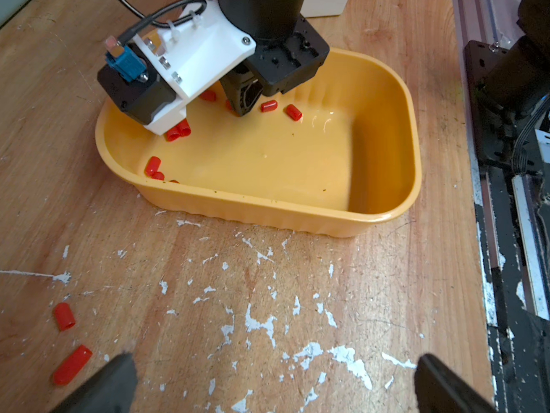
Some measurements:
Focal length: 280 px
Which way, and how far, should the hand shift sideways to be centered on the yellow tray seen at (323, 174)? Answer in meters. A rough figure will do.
Roughly 0.05 m to the right for the yellow tray seen at (323, 174).
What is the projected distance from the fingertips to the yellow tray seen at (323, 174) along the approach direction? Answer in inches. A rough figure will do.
I'd say 8 in.
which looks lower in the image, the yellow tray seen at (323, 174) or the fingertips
The fingertips are lower in the image.
